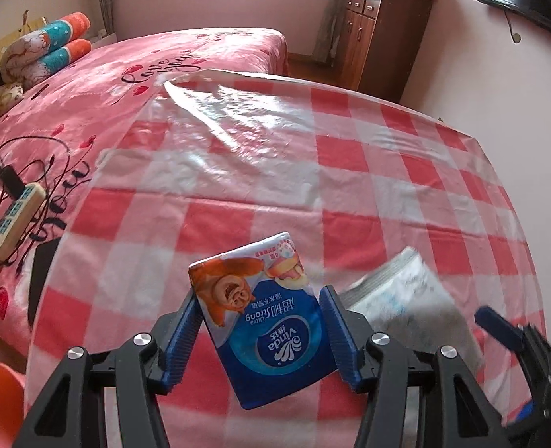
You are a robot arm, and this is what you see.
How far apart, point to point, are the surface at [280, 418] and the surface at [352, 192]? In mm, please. ~198mm.
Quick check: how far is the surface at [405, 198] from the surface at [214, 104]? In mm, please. ~257mm.
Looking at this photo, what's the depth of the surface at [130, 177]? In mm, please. ~207mm.
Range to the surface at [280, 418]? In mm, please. ~117mm.
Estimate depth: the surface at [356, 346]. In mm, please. ~73mm.
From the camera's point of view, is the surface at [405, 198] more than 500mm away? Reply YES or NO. NO.
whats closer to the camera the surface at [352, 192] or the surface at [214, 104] The surface at [352, 192].
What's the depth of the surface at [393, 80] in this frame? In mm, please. ~1212mm.
